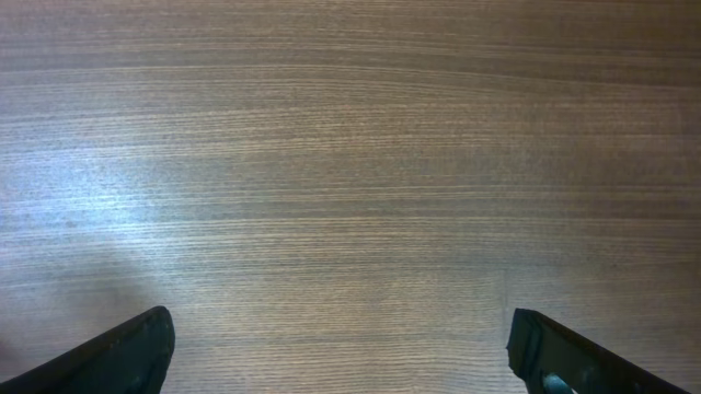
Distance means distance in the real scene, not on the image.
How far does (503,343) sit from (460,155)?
0.157 metres

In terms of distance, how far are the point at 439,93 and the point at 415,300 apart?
6.91 inches

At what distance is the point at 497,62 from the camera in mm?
310

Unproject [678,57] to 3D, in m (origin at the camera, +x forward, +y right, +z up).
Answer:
(0.314, 0.295, 0.124)

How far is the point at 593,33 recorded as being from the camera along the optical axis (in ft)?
1.033

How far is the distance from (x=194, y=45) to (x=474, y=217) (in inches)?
11.04

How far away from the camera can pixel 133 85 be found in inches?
11.81

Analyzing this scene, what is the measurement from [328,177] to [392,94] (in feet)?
0.298

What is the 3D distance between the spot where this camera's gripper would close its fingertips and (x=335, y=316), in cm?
19.9

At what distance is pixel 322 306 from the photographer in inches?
11.21

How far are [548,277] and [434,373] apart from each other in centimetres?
12.2

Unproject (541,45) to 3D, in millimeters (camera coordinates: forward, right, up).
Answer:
(312, 172, 134)

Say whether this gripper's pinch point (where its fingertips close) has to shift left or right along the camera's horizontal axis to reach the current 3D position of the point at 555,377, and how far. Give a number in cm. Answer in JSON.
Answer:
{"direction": "right", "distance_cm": 4.7}

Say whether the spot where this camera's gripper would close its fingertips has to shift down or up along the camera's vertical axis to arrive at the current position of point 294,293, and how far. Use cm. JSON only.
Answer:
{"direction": "down", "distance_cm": 4.4}

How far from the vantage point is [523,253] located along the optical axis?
29.3cm

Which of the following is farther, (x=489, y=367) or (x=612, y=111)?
(x=612, y=111)

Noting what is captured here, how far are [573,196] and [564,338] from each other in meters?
0.269

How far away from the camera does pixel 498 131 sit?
0.995 ft

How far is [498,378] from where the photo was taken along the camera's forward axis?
0.282m

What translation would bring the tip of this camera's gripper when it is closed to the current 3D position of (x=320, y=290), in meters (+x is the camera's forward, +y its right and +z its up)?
(0.191, -0.021, -0.041)

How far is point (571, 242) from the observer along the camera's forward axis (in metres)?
0.295

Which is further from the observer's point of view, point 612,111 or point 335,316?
point 612,111

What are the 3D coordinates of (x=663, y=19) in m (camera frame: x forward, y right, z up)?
(0.318, 0.285, 0.160)

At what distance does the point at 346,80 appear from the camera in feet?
1.000
